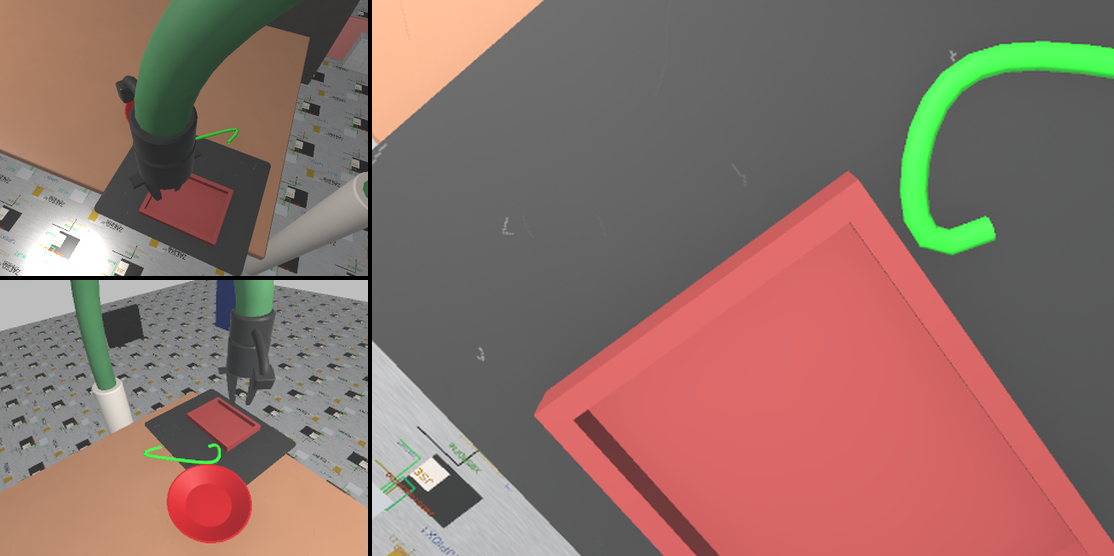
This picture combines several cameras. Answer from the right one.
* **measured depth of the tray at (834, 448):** 21.2 centimeters
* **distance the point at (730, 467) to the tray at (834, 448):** 3.1 centimeters
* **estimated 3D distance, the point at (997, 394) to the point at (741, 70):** 10.8 centimeters
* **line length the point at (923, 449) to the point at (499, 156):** 14.5 centimeters
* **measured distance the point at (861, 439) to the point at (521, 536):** 121.2 centimeters
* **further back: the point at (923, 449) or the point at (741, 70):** The point at (923, 449)
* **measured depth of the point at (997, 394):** 19.6 centimeters
